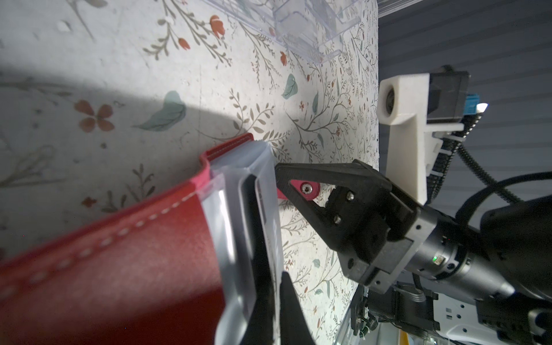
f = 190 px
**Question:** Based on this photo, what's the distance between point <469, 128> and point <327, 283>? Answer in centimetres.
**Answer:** 24.3 cm

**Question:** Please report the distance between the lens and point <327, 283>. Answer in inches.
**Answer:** 11.3 in

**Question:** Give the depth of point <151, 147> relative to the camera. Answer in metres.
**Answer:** 0.094 m

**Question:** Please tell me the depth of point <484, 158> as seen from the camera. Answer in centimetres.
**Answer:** 54.9 cm

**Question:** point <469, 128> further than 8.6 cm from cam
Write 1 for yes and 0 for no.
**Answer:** 1

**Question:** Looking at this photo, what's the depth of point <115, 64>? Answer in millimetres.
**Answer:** 82 mm

